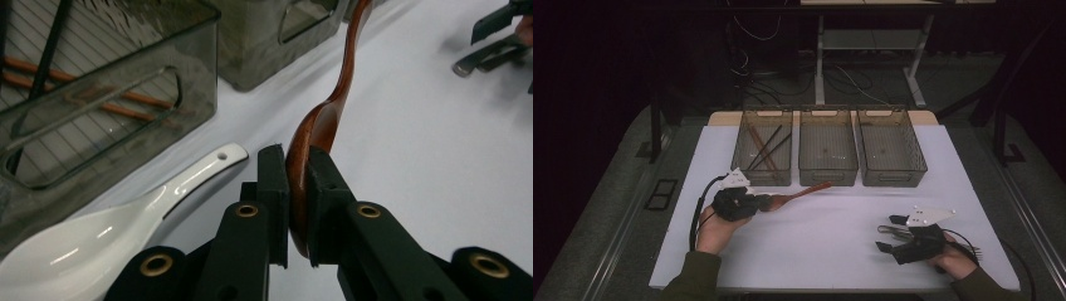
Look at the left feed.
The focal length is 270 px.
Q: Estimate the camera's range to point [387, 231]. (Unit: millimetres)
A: 63 mm
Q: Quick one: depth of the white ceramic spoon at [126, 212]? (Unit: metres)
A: 0.145 m
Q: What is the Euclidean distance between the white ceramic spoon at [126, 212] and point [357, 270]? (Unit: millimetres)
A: 125 mm
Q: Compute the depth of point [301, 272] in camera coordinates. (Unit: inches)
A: 5.9 in
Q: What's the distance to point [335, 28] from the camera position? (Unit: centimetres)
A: 28.4 cm
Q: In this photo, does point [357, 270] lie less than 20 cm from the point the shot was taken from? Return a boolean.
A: True
